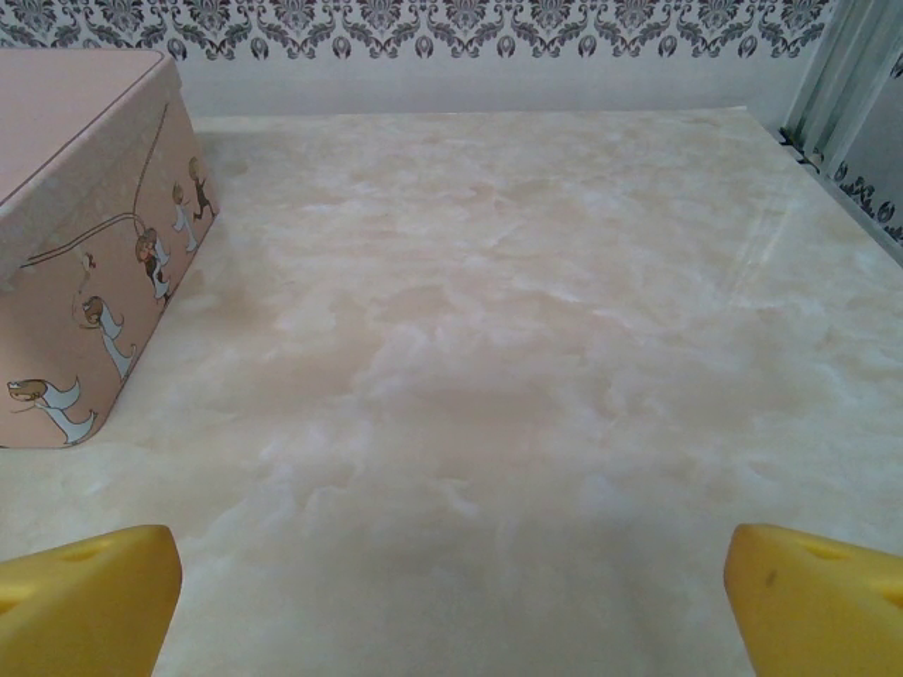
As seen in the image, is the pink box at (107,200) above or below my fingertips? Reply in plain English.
In the image, the pink box at (107,200) is above the fingertips.

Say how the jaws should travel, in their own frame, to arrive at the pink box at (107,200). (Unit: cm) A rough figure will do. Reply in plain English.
Head 13 centimeters left, 3 centimeters up and 15 centimeters forward.

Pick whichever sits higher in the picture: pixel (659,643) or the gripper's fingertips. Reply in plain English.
The gripper's fingertips are higher in the picture.

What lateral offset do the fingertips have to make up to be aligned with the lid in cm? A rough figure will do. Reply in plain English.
Looks like 15 centimeters left.

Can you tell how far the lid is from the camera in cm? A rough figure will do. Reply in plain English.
The camera is 22 centimeters from the lid.

